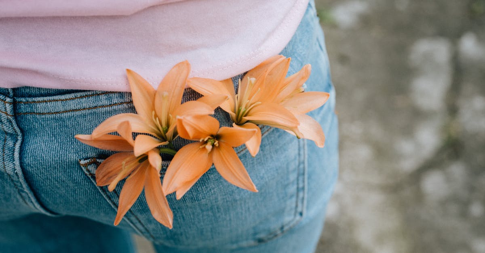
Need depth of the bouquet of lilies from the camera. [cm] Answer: Approximately 36.3 cm.
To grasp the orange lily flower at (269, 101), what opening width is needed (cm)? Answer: roughly 9.7 cm
